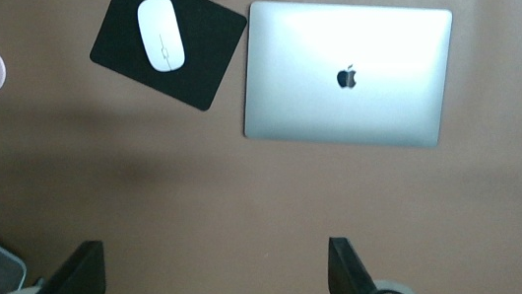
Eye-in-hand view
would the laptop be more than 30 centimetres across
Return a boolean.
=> False
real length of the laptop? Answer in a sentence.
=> My estimate is 30.3 centimetres.
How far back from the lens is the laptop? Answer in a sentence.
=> It's 58.5 centimetres away.
